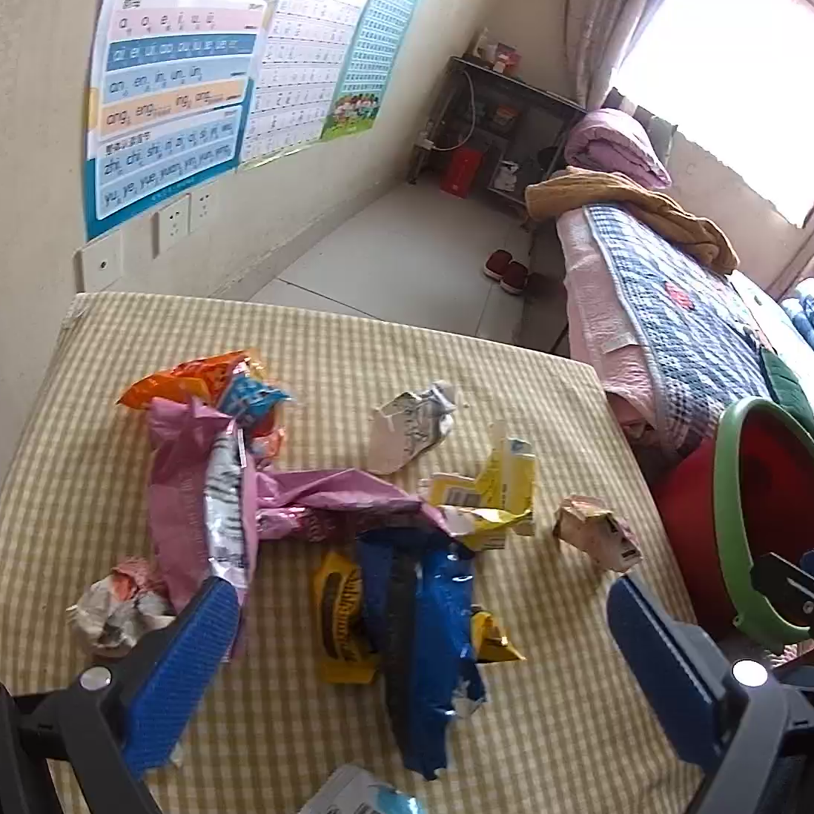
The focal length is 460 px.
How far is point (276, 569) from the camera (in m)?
0.26
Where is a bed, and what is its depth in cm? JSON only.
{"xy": [686, 333], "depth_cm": 62.6}
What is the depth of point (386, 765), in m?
0.20
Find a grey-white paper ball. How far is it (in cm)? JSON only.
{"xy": [414, 430], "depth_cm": 30.0}
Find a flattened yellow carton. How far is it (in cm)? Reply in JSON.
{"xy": [494, 497], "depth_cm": 31.2}
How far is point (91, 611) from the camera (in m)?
0.15
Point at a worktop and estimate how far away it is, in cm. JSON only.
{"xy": [502, 384], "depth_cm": 43.7}
